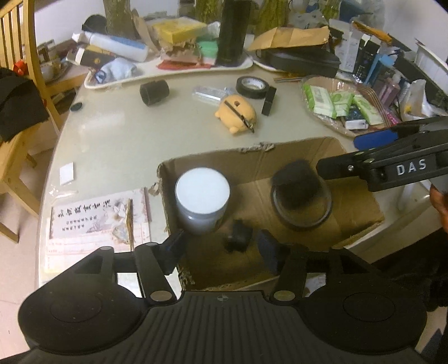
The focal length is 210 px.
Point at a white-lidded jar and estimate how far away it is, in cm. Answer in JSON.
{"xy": [203, 190], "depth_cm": 19.7}
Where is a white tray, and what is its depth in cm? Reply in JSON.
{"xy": [147, 70], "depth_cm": 42.5}
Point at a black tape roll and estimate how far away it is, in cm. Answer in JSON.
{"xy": [252, 87], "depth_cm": 41.7}
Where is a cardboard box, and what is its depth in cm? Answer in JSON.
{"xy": [207, 267], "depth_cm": 21.8}
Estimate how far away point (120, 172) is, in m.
0.28
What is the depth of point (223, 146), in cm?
32.0
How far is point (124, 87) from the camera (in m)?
0.39
